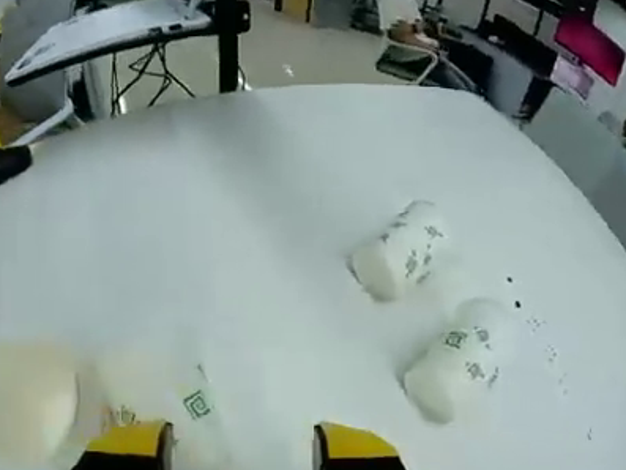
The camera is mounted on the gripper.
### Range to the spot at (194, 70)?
232.1 centimeters

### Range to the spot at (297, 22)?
410.9 centimeters

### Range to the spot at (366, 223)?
36.5 centimeters

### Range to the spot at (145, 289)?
25.3 centimeters

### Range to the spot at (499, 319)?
23.0 centimeters

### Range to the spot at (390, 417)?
22.6 centimeters

